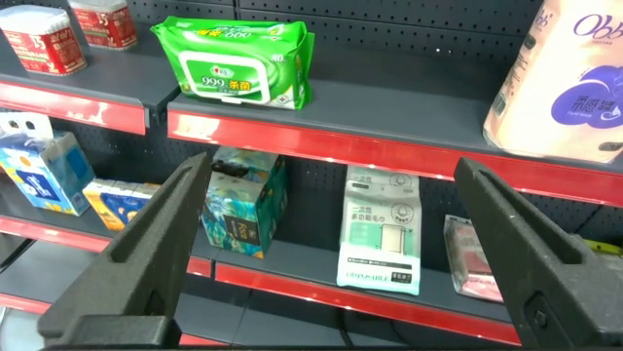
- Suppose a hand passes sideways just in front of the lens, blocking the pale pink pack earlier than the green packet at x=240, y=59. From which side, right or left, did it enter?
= right
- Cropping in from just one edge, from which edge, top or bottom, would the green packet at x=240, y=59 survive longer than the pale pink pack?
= bottom
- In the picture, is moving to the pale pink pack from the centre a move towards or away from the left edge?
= away from
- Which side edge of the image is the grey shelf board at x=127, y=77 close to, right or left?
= left
